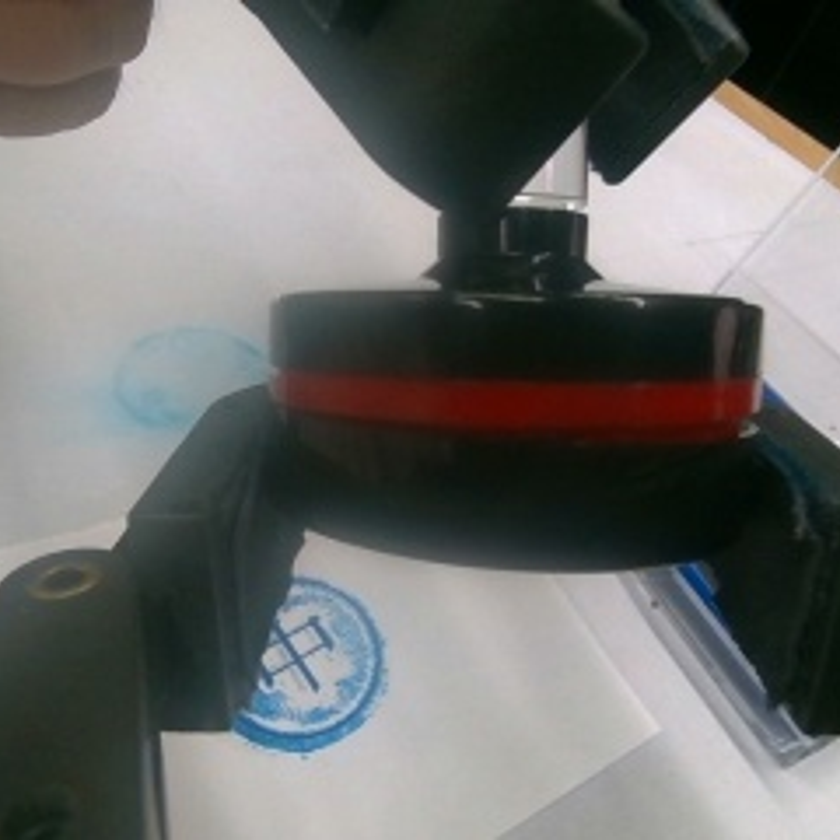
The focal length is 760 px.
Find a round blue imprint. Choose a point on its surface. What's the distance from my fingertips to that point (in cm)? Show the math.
Where the fingertips would meet: at (489, 463), depth: about 11.2 cm
Round blue imprint: at (320, 691), depth: about 17.2 cm
Ahead = object depth - fingertip depth = 17.2 - 11.2 = 6.0 cm
Right of the fingertips: about -3.3 cm
Down from the fingertips: about 5.5 cm
Distance = sqrt(ahead^2 + right^2 + down^2) = sqrt(6.0^2 + (-3.3)^2 + 5.5^2) = 8.8 cm
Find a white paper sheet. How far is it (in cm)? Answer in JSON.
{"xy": [505, 715], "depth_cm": 17.8}
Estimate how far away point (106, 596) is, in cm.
6.4
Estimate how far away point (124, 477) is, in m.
0.199
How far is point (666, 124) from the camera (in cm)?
9.9
